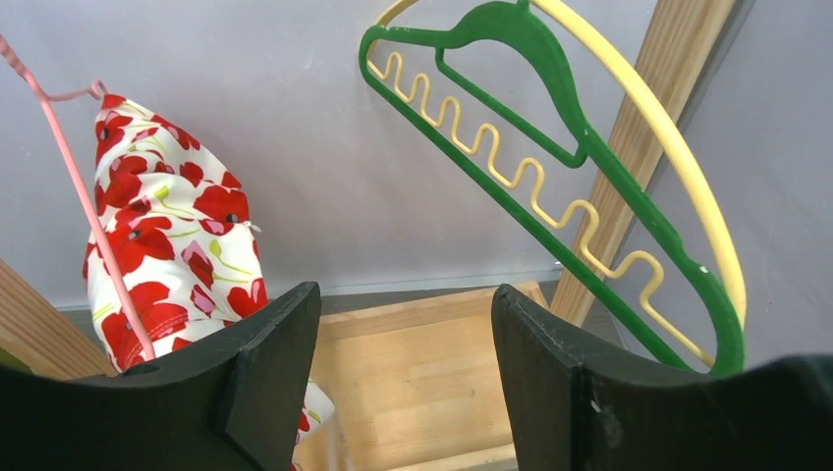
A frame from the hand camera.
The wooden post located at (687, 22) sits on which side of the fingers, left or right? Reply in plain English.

To grasp the wooden post located at (687, 22), the jaws have to slide right.

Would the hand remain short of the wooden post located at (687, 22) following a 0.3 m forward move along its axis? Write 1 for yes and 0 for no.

0

